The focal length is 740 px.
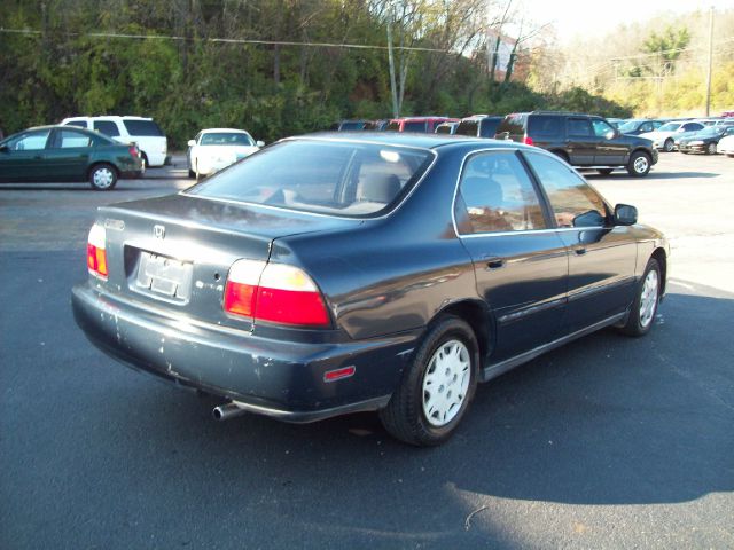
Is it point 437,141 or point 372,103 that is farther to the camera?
point 372,103

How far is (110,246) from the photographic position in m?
3.91

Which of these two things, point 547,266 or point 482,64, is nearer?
point 547,266

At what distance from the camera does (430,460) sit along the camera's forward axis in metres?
3.75

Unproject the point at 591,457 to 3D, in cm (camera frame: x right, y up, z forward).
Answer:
(115, -94, 381)

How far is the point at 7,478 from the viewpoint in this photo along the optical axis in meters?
3.38

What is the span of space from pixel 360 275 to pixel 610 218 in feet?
8.96

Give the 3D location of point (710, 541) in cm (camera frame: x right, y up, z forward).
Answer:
(144, -112, 311)

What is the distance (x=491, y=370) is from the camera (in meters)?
4.26

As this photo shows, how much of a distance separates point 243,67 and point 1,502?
116 ft

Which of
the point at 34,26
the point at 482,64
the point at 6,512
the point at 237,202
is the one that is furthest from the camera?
the point at 482,64

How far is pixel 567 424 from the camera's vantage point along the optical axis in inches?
167

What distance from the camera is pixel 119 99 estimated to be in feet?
113

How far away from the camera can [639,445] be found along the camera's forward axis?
398 cm

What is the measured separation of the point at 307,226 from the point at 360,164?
0.85m

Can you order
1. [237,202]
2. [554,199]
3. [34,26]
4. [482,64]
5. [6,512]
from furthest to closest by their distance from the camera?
1. [482,64]
2. [34,26]
3. [554,199]
4. [237,202]
5. [6,512]

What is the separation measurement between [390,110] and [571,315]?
3946cm

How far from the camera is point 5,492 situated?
3.26m

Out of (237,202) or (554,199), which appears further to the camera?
(554,199)

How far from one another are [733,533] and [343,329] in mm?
1882

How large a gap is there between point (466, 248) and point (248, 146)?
17411 millimetres

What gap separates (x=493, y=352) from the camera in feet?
13.8

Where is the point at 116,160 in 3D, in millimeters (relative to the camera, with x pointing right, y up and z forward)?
(-5745, 2616, 17000)
